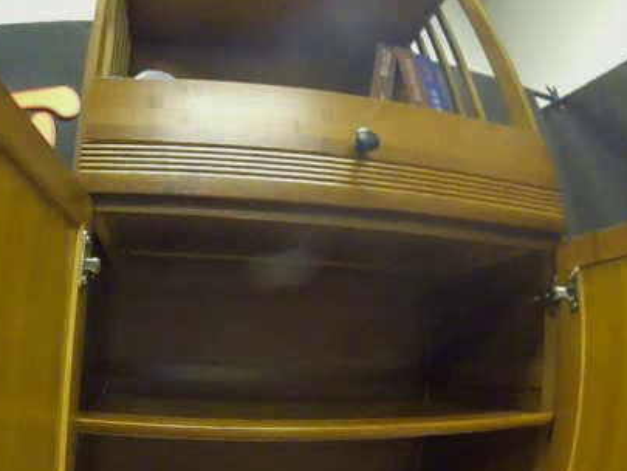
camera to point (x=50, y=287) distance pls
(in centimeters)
32.5 centimeters from the camera.
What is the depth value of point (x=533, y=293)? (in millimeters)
It's roughly 632 millimeters from the lens.
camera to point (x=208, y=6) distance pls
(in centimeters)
Depth: 84.6 centimeters.
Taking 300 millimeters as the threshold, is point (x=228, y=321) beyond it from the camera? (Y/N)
Y
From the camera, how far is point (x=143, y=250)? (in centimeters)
That's 69.6 centimeters.
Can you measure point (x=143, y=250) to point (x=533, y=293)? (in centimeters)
Close to 56.4 centimeters.
